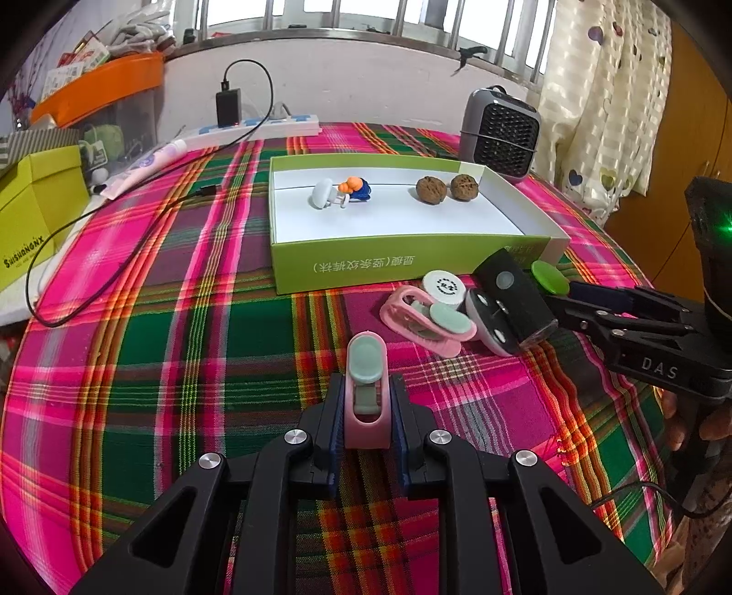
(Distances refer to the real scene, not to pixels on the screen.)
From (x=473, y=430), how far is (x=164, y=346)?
0.555 ft

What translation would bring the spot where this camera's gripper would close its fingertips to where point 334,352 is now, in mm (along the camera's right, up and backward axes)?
(-16, 14, -11)

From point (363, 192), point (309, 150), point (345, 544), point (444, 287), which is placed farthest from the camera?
point (309, 150)

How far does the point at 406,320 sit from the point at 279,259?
0.07 m

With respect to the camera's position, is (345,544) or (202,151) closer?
(345,544)

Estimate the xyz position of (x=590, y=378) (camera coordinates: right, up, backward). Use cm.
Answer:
(15.5, -4.6, -14.5)

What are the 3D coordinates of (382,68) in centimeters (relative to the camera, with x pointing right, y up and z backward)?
(3.6, 52.4, -44.2)

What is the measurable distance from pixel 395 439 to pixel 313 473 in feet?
0.10

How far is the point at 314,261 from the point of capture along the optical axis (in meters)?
0.15

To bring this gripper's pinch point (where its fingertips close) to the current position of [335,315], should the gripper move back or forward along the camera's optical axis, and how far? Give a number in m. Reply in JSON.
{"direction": "forward", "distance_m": 0.026}

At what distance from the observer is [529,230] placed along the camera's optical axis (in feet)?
0.79

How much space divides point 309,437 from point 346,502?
0.148ft

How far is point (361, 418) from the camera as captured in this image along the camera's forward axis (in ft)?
0.33

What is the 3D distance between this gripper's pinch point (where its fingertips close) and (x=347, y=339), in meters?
0.03

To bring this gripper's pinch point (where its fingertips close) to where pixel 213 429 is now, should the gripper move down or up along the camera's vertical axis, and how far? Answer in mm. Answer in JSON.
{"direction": "down", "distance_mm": 19}

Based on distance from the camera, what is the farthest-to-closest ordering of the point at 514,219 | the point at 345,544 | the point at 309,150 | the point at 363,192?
the point at 309,150, the point at 514,219, the point at 363,192, the point at 345,544

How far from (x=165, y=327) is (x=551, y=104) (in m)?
0.90

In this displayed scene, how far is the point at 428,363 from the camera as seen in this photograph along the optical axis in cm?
14.3

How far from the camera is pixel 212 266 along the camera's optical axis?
0.17 metres

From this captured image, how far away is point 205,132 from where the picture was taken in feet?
1.11

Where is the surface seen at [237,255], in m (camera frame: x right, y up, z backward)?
(-0.090, 0.039, -0.180)

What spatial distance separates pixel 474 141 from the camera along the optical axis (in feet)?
1.00

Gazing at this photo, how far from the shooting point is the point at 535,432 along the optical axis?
0.393 feet

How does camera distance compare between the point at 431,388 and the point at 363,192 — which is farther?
the point at 363,192

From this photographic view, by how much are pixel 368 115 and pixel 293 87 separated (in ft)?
0.59

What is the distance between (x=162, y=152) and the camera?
274mm

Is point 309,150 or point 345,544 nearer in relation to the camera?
point 345,544
